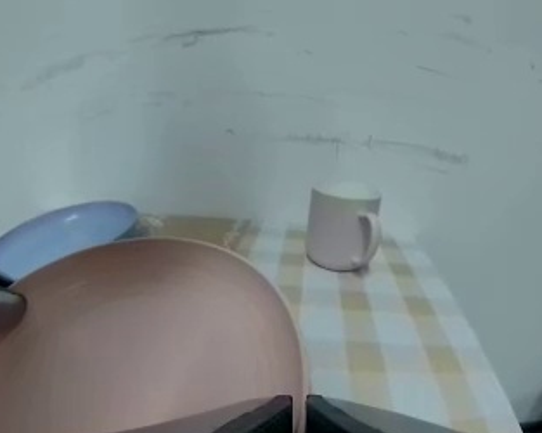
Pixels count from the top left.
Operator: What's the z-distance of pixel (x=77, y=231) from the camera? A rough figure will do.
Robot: The distance between the camera and pixel (x=77, y=231) comes out to 385 mm.
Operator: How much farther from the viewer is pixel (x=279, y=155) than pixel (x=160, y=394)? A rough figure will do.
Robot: The depth of pixel (x=279, y=155) exceeds that of pixel (x=160, y=394) by 254 mm.
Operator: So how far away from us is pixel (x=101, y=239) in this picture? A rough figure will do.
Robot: Pixel (x=101, y=239) has a depth from the camera of 355 mm.
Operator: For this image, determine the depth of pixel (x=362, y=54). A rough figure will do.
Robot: Looking through the camera, pixel (x=362, y=54) is about 324 mm away.
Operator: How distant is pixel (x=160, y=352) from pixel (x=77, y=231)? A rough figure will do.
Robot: The vector from pixel (x=77, y=231) to pixel (x=160, y=352) has a length of 342 mm.
